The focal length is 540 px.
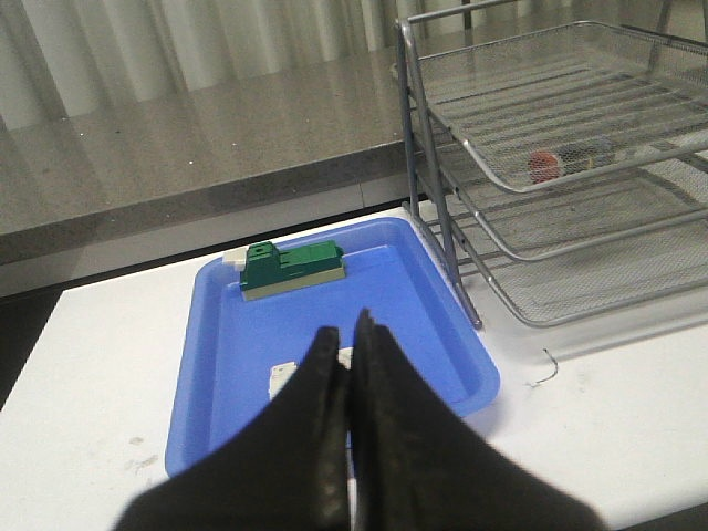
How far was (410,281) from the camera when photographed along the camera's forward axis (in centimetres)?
58.4

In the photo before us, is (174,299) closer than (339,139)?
Yes

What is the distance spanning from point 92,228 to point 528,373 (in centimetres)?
54.4

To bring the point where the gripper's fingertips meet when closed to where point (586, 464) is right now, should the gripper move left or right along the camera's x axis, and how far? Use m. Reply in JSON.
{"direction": "right", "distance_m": 0.157}

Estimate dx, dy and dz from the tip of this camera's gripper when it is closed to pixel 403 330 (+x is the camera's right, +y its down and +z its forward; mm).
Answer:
(47, 50, 403)

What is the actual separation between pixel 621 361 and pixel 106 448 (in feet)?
1.409

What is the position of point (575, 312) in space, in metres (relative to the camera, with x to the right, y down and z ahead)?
(0.178, 0.056, 0.441)

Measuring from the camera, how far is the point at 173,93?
1.199 metres

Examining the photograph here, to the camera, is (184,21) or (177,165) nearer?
(177,165)

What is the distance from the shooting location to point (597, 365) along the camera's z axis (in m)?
0.443

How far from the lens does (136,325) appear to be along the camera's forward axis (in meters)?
0.614

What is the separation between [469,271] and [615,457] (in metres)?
0.247

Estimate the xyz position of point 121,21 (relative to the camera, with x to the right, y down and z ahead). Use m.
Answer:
(-0.473, -0.449, 1.116)

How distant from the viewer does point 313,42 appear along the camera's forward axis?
1202 millimetres

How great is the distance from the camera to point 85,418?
19.63 inches

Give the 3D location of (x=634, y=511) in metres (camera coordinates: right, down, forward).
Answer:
(0.172, 0.165, 0.339)

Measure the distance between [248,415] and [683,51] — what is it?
1.751 ft

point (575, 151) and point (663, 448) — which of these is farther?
point (575, 151)

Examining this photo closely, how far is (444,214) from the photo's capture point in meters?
0.523

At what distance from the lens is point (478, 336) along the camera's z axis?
17.80 inches

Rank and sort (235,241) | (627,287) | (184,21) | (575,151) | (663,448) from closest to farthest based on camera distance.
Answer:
(663,448)
(575,151)
(627,287)
(235,241)
(184,21)

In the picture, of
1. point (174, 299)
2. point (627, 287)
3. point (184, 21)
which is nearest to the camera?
point (627, 287)

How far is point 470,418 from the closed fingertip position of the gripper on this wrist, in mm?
332

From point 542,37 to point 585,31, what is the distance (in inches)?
1.93

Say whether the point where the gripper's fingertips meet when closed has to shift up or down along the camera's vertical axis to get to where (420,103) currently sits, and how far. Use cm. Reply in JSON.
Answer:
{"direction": "up", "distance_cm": 16.1}

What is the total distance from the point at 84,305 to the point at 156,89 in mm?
668

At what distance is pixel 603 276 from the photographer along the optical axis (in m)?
0.524
